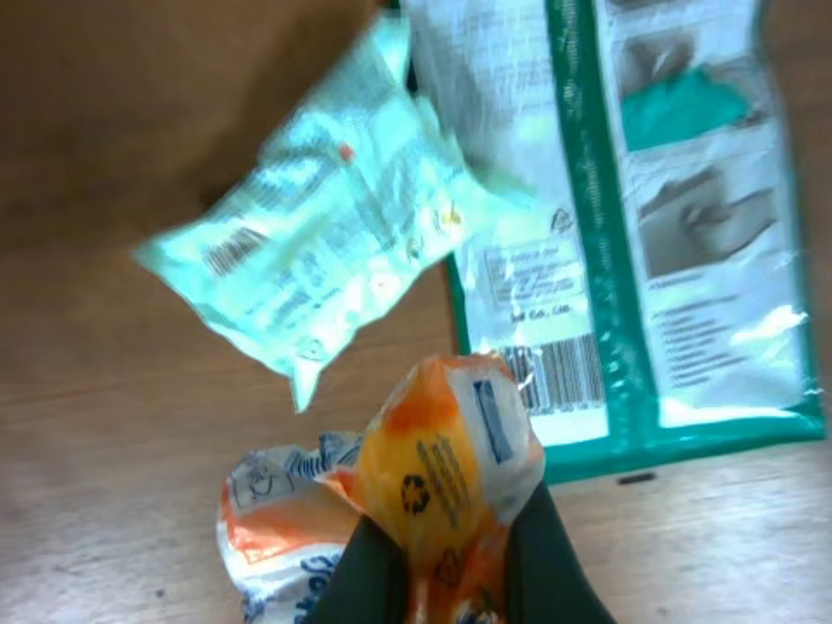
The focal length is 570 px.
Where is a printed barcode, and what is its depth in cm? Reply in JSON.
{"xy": [557, 370], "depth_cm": 21.8}
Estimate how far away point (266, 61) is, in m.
0.211
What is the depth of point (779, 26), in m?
0.217
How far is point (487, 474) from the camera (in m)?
0.073
